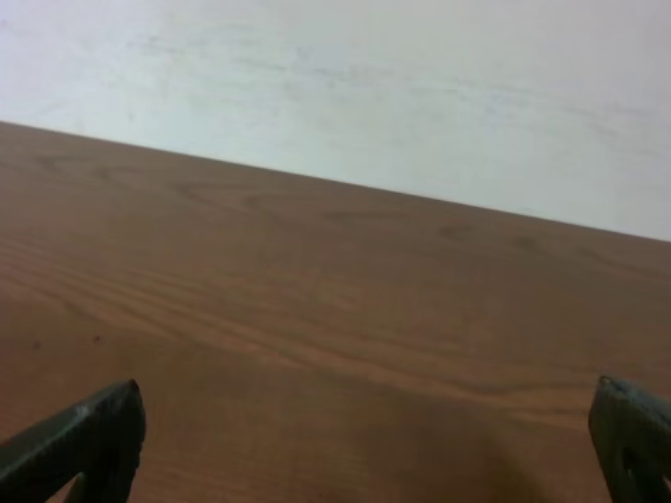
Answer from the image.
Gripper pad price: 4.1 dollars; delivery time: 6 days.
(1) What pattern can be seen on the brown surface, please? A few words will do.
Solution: Wood grain streaks
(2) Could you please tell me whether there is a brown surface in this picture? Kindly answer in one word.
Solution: Yes
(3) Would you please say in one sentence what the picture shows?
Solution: The picture shows a bare brown wood-look surface with a pale area behind it and dark gripper tips at the two lower corners.
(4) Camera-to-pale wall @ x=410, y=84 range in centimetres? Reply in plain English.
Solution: From the viewpoint of this photo, the pale wall @ x=410, y=84 is 55.3 cm away.
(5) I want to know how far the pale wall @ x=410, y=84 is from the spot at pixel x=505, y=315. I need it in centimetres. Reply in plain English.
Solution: The estimated distance from the spot at pixel x=505, y=315 to the pale wall @ x=410, y=84 is 30.9 cm.
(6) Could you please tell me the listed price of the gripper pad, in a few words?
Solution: 4.1 dollars
